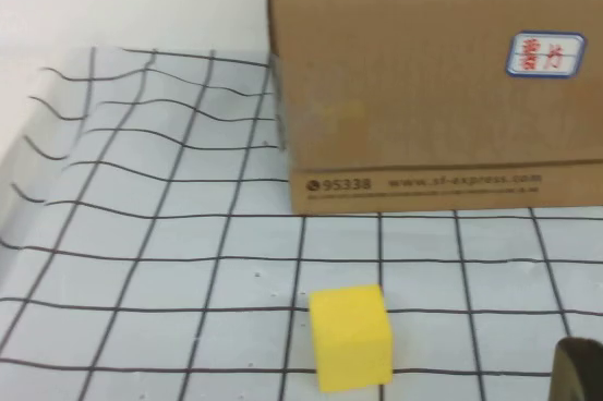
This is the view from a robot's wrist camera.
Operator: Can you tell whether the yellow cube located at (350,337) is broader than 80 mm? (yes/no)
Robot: No
